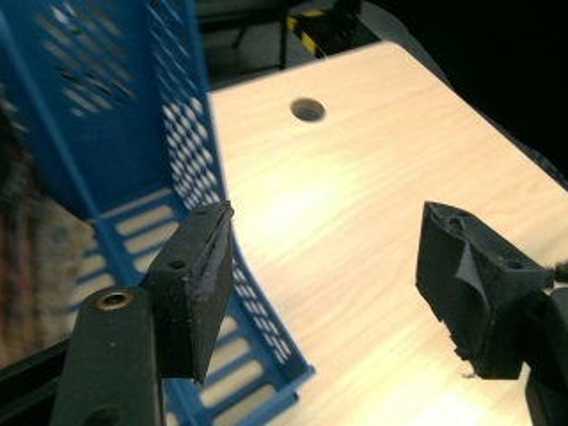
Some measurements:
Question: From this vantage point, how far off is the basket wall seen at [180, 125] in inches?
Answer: 12.3 in.

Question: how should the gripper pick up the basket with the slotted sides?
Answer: pinch one of its thin walls

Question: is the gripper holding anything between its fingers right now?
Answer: no, it's open and empty

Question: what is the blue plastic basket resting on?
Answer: the light wooden table

